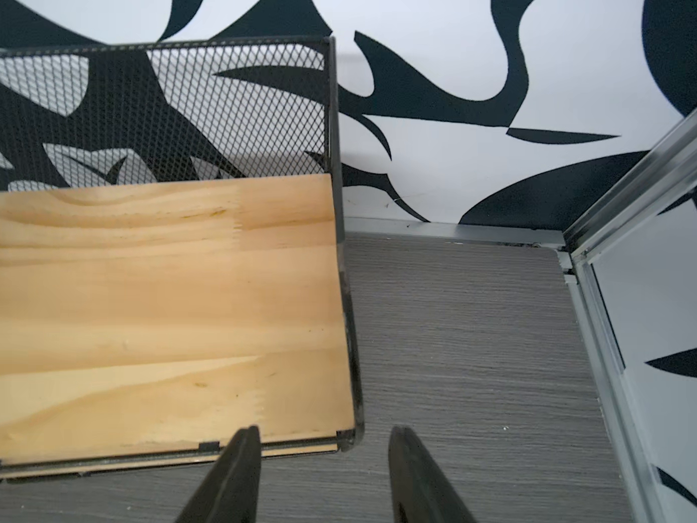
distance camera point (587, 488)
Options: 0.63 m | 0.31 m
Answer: 0.31 m
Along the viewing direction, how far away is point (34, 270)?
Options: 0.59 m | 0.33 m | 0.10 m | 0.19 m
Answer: 0.19 m
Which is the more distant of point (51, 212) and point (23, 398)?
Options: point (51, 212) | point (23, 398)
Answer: point (51, 212)
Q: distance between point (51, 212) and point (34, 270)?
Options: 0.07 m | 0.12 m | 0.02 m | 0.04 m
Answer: 0.04 m
